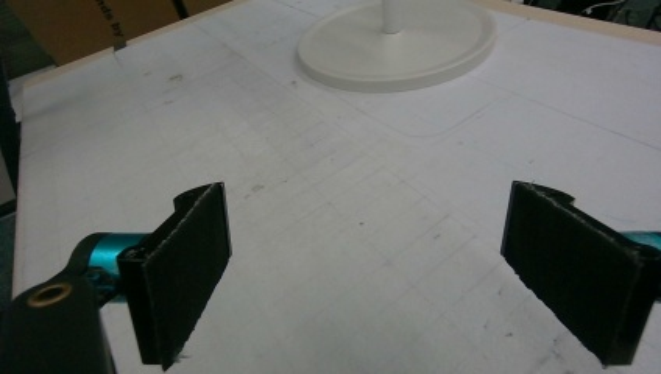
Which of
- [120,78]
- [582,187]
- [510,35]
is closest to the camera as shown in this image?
[582,187]

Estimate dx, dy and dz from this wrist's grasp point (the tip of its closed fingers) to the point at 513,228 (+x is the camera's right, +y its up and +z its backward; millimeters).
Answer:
(43, -3, 17)

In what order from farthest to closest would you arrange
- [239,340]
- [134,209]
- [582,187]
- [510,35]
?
[510,35], [134,209], [582,187], [239,340]

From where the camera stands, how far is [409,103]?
282mm

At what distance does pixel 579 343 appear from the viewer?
0.461ft

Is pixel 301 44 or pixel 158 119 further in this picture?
pixel 301 44

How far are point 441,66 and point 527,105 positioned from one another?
7.8 cm

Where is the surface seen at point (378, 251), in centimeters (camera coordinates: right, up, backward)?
(2.7, -3.6, -18.9)

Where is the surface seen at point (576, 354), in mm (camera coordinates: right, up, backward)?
(102, -69, -138)

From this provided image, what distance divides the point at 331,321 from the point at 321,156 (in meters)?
0.13

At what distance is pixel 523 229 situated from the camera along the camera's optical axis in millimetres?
91

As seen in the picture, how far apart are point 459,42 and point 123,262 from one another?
0.33 metres

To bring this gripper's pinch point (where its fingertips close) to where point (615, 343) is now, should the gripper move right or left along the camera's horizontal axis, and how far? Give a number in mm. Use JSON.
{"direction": "right", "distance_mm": 47}

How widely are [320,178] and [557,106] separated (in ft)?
0.60

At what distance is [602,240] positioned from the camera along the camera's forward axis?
2.63 inches

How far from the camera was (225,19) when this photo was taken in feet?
1.68

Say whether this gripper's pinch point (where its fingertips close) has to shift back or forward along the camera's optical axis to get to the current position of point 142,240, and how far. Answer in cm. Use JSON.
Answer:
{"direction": "back", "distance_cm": 3.9}

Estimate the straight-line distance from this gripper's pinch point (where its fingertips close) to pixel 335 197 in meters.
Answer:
0.11

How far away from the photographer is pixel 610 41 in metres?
0.30

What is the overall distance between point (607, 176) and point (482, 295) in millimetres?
112

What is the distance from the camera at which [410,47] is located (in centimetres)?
32.7

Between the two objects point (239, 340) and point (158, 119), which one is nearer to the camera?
point (239, 340)

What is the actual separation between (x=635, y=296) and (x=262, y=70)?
366 mm

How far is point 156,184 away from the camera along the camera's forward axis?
263mm

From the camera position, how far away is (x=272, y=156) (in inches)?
10.38

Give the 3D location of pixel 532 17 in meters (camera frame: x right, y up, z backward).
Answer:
(0.214, 0.179, -0.354)

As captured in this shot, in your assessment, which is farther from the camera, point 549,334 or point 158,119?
point 158,119
